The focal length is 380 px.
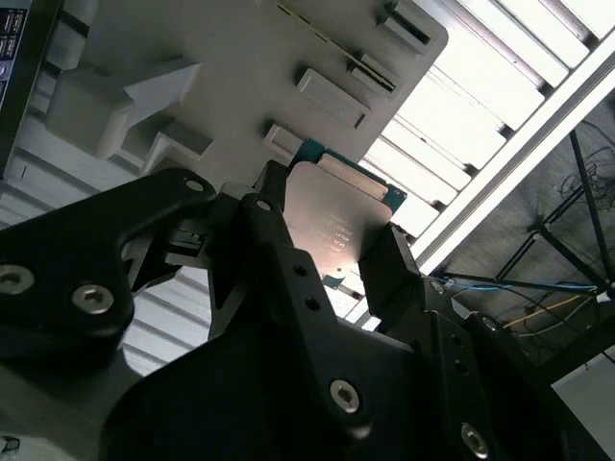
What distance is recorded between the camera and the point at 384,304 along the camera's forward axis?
0.130m

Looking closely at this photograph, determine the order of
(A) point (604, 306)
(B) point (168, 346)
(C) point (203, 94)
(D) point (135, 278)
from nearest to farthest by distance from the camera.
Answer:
1. (D) point (135, 278)
2. (C) point (203, 94)
3. (B) point (168, 346)
4. (A) point (604, 306)

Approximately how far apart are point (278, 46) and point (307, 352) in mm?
255

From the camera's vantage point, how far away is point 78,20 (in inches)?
10.51

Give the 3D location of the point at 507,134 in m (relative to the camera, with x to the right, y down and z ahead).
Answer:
(0.164, -0.076, 0.307)

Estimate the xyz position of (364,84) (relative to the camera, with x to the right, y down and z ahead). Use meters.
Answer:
(0.043, -0.106, 0.280)

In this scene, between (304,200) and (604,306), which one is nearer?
(304,200)

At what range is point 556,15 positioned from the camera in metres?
0.266

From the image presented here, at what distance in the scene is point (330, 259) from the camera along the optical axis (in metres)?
0.152

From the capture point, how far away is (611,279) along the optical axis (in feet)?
3.214

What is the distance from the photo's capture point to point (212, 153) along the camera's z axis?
30.6cm

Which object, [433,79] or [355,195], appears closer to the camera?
[355,195]

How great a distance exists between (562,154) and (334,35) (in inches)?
46.13

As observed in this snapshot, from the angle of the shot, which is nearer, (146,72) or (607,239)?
(146,72)

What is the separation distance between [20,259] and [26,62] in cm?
28.2

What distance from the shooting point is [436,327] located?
0.093m

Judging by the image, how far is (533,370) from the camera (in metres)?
0.098

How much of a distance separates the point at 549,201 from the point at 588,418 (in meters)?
0.654

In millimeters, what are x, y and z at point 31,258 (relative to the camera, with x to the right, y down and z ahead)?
(-46, 5, 62)

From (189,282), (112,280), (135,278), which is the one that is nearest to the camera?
(112,280)

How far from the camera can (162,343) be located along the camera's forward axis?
41.2 cm

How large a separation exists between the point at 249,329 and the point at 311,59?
0.800 ft

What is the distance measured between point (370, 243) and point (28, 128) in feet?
1.000
